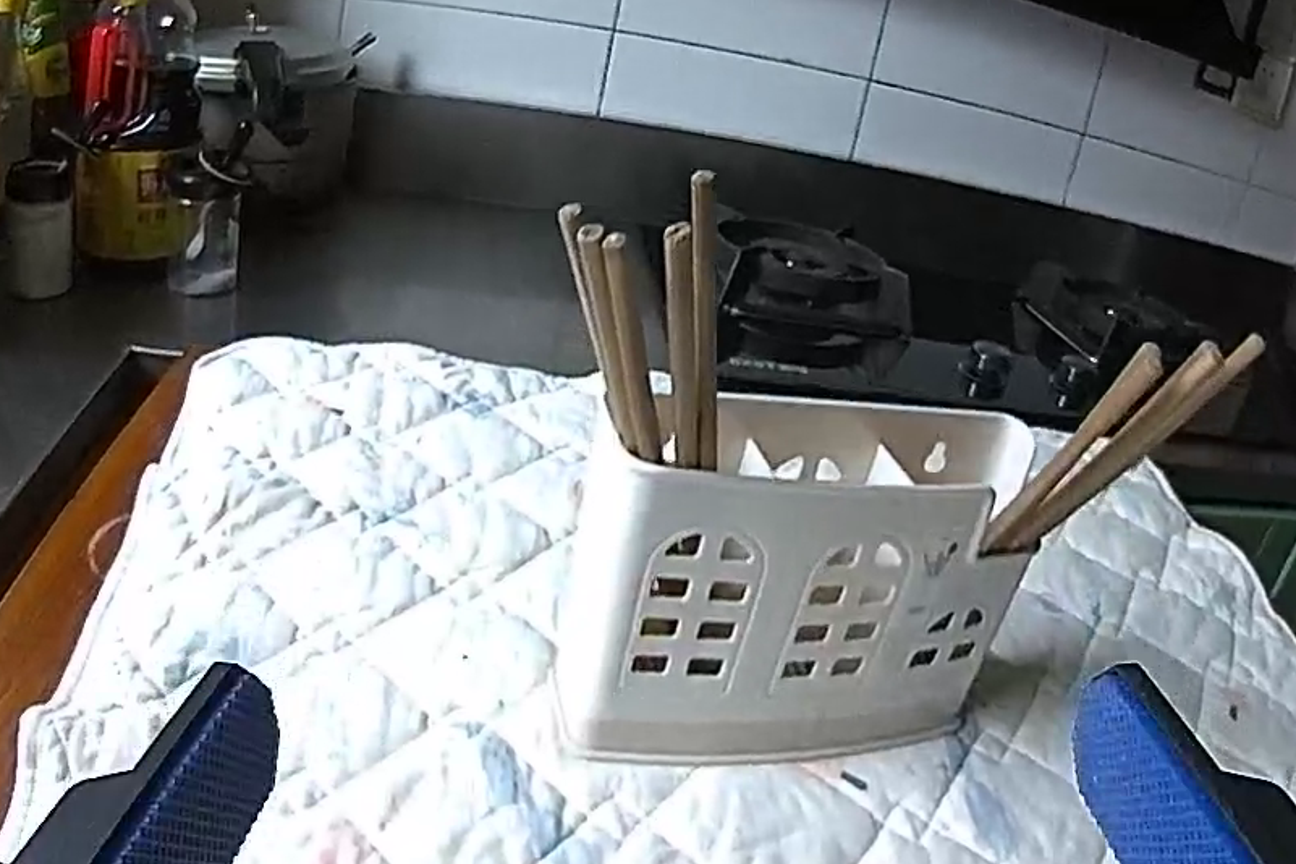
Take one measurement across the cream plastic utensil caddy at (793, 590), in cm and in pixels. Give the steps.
True size ≈ 15.9 cm
Edge pixels: (786, 757), (802, 398)
Size in the image = √((802 - 786)² + (757 - 398)²) = 359 px
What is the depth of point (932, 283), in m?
1.28
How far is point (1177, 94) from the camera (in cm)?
129.1
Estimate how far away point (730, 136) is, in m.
1.24
